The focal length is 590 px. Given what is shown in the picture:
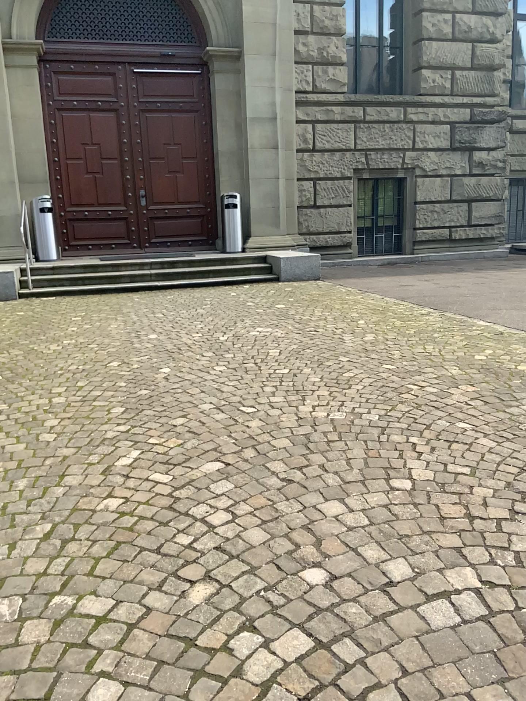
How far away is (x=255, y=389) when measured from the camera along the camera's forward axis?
3.94 metres

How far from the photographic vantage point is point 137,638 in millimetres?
1667

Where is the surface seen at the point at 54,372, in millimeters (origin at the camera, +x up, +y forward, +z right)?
(-232, 4598, -1623)

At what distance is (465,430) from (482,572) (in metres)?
1.32

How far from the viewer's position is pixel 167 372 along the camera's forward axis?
4406mm

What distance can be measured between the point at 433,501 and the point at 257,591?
908 millimetres

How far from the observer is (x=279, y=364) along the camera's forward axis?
4.52 m

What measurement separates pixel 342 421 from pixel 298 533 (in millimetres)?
1211

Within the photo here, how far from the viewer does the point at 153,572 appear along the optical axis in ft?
6.50

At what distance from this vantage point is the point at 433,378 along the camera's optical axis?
13.6 ft

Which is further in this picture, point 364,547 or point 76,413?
point 76,413

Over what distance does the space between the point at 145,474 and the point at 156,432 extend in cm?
51

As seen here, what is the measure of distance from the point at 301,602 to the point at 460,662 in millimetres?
477

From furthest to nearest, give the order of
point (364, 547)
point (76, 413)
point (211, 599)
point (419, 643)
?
point (76, 413) > point (364, 547) > point (211, 599) > point (419, 643)

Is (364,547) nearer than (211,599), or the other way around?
(211,599)

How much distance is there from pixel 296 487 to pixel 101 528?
828 millimetres

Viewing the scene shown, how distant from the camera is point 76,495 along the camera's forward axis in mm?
2553

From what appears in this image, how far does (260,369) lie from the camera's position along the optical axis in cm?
439

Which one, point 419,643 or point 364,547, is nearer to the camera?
point 419,643

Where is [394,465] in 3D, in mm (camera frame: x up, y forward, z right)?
(-576, 2752, 622)

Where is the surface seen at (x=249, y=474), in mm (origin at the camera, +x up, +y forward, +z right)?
(-606, 2715, -58)

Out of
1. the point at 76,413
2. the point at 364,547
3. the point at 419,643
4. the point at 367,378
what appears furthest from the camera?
the point at 367,378

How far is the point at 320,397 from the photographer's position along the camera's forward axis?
3.75 meters
